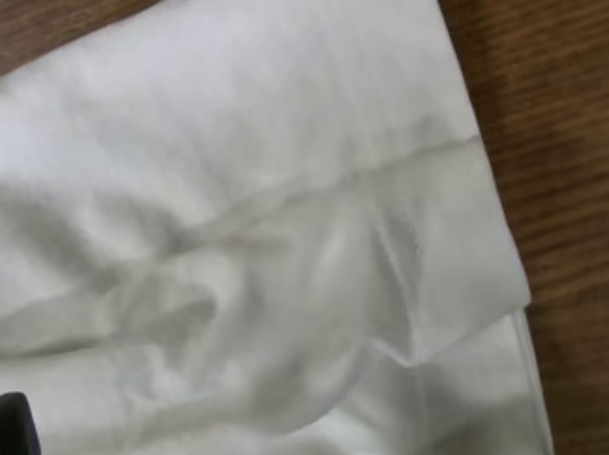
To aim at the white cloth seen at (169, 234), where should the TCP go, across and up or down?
0.04 m left, then 0.00 m up.
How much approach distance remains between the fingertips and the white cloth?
0.06 m.
